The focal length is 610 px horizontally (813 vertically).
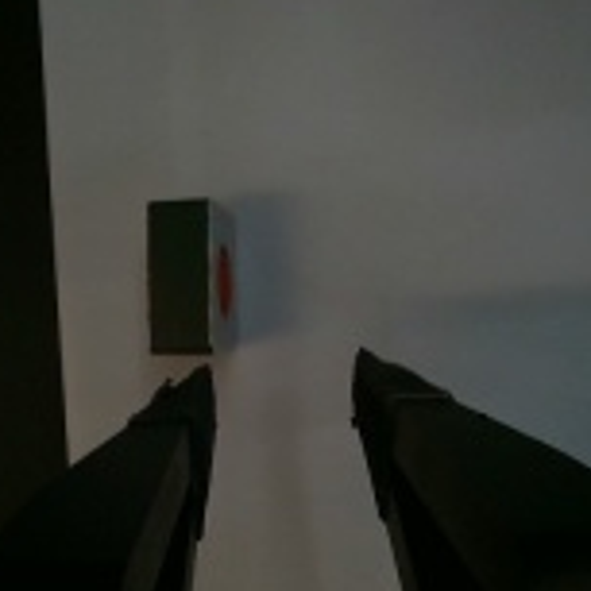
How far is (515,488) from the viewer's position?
0.280ft

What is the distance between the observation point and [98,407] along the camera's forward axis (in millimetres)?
220

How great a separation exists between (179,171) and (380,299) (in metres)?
0.08

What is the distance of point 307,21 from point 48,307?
12.2cm

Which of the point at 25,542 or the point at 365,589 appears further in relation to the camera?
the point at 365,589

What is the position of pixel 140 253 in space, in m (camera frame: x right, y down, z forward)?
(-0.056, -0.012, 0.217)

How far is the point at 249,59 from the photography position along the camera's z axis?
21.2 cm

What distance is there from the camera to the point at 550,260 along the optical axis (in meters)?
0.20

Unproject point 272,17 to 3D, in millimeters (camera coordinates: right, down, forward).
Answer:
(-8, -72, 211)

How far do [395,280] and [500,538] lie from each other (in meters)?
0.13

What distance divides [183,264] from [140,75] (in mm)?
69

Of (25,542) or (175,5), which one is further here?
(175,5)

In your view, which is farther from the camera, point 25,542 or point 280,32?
point 280,32

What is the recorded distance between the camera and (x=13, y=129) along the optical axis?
22.2 centimetres

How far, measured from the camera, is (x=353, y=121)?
0.685ft

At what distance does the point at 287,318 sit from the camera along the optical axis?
0.695 feet

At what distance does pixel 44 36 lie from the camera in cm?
22.0

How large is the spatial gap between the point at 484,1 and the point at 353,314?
0.288 feet

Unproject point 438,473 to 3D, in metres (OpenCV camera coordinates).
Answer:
(0.023, 0.021, 0.098)

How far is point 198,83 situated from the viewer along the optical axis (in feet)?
0.70

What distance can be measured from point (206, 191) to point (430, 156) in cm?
7.7
